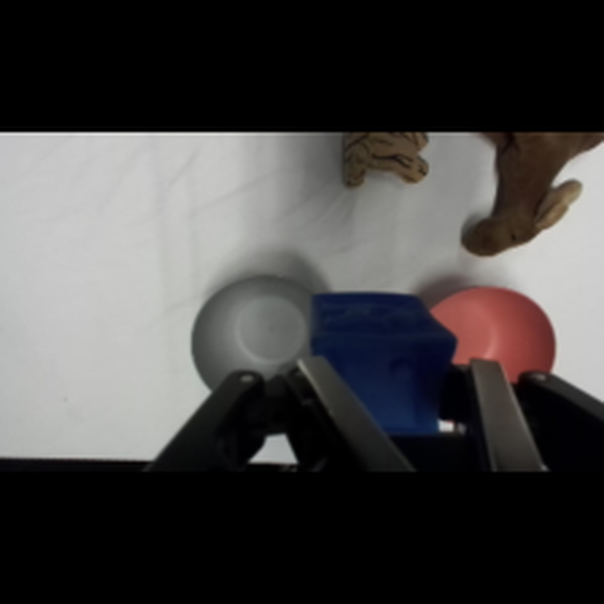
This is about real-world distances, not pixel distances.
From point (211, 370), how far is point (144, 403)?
5.48 inches

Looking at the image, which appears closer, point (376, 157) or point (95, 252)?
point (376, 157)

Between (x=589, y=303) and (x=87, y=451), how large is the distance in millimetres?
729

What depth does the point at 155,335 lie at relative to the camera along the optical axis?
43.6 centimetres

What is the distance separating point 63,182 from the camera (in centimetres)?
38.5

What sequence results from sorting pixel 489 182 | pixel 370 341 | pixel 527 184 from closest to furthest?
pixel 370 341 → pixel 527 184 → pixel 489 182

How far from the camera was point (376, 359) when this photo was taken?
12.4 centimetres

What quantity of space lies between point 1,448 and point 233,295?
43.4 cm

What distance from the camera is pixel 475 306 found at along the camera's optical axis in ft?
1.372

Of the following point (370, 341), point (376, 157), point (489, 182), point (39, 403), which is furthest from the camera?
point (39, 403)

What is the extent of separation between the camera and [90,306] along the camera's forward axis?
0.425 m

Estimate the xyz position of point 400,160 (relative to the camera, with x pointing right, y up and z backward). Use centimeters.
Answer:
(9.6, 14.4, -32.1)

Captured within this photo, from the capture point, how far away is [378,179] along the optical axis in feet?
1.267

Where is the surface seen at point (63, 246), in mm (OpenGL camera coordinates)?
(-298, 74, -405)

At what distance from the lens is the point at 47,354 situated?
0.443 m

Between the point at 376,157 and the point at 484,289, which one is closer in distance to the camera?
the point at 376,157

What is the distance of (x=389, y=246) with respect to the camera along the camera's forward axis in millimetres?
406

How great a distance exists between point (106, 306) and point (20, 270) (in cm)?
11.2

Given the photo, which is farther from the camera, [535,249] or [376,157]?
[535,249]

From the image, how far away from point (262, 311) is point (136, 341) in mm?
177

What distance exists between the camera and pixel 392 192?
390 mm

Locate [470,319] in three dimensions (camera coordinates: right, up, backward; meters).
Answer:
(0.218, -0.018, -0.426)

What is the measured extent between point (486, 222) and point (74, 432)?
2.022 feet
